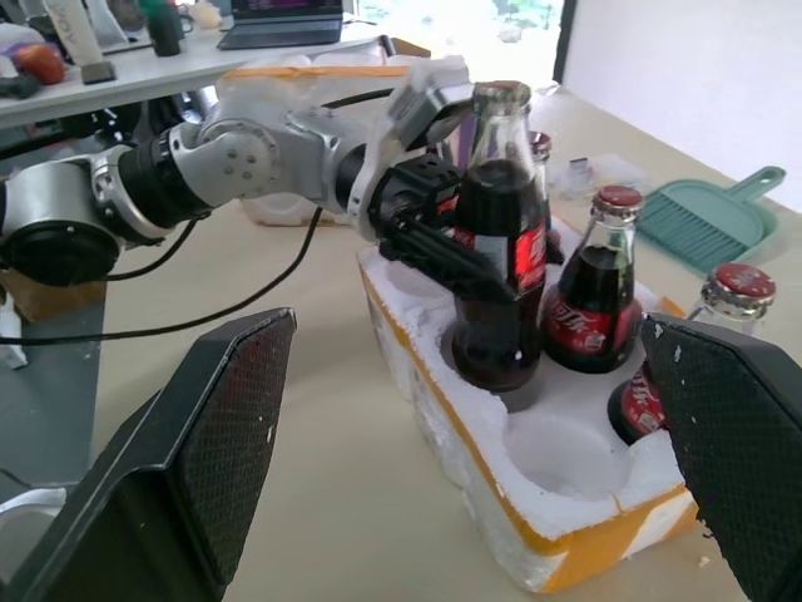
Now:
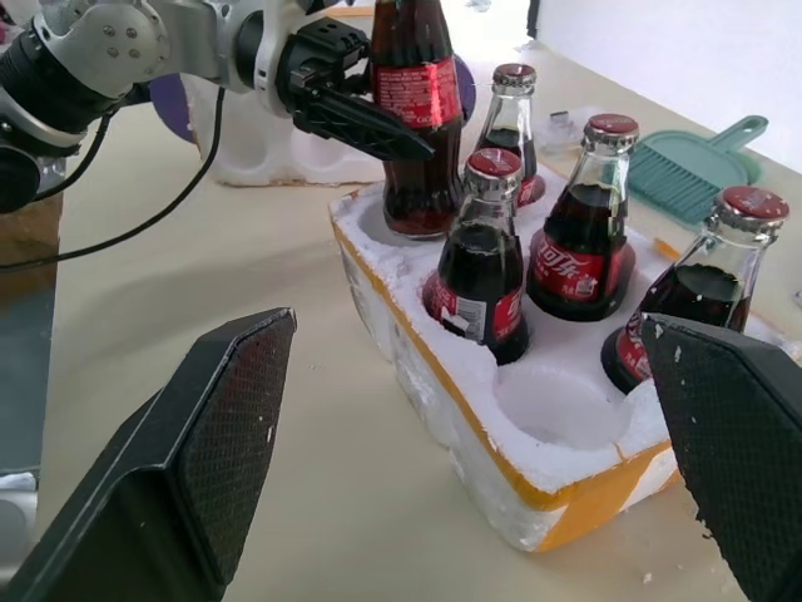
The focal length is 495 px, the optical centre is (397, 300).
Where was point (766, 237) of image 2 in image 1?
[756, 312]
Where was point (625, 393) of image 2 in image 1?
[628, 444]
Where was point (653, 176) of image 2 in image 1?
[669, 225]
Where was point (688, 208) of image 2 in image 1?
[703, 258]
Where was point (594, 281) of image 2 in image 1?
[602, 336]
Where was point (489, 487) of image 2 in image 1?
[497, 529]
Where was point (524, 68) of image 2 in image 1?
[541, 137]
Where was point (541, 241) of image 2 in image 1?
[554, 296]
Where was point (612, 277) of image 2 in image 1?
[619, 333]
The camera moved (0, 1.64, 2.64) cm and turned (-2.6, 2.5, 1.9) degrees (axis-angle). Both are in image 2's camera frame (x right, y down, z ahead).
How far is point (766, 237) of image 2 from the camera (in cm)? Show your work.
Match in image 1: (756, 312)
Lens distortion: small
Without the rotation = (756, 312) rotated by (2.6, -2.5, -1.9) degrees = (724, 278)
Parallax in x = 724 − 766 = -42 px
Pixels from centre = 724 − 397 = 327 px
Depth = (focal length × move right − pixels from centre × move ahead) ÷ parallax = (495 × 0 − 327 × 2.64) ÷ (-42) = (0 − 863.28) ÷ (-42) = -863.28 ÷ (-42) = 20.6 cm
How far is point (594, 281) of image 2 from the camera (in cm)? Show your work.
Match in image 1: (602, 336)
Lens distortion: small
Without the rotation = (602, 336) rotated by (2.6, -2.5, -1.9) degrees = (577, 307)
Parallax in y = 307 − 281 = 26 px
Pixels from centre = 307 − 300 = 7 px
Depth = (focal length × move down − pixels from centre × move ahead) ÷ parallax = (495 × 1.64 − 7 × 2.64) ÷ 26 = (811.8 − 18.48) ÷ 26 = 793.32 ÷ 26 = 30.5 cm
